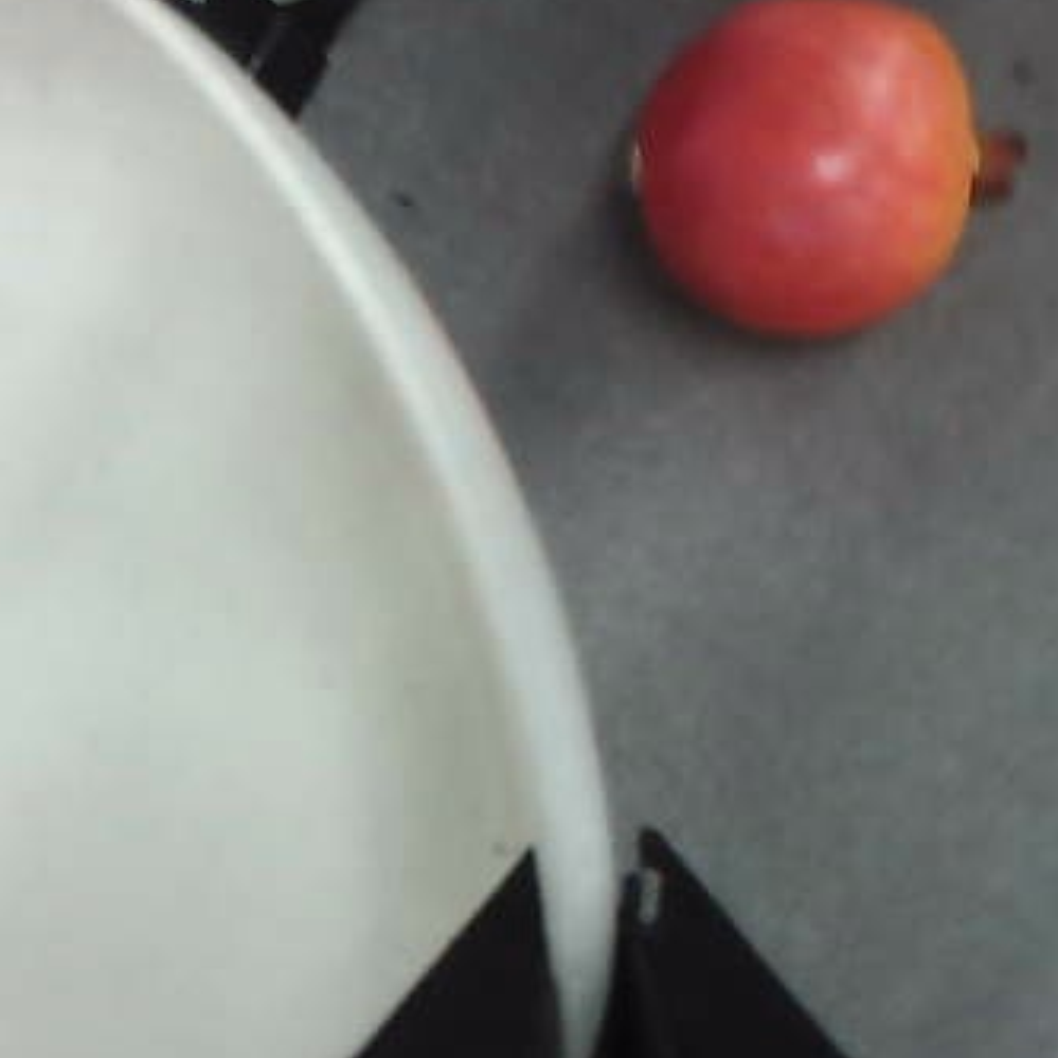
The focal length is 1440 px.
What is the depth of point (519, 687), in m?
0.10
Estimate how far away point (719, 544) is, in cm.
36.7
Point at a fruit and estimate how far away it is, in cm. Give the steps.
Pixel: (814, 163)
Edges: (669, 266), (954, 58)
Size in the image = √((954 − 669)² + (266 − 58)²) = 353 px
Real size ≈ 7.8 cm
Depth = focal length × real size / size in the image = 1440 × 7.8 / 353 = 31.8 cm
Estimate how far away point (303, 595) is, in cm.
14.4
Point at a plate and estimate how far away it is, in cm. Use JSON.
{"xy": [65, 687], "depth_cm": 16.5}
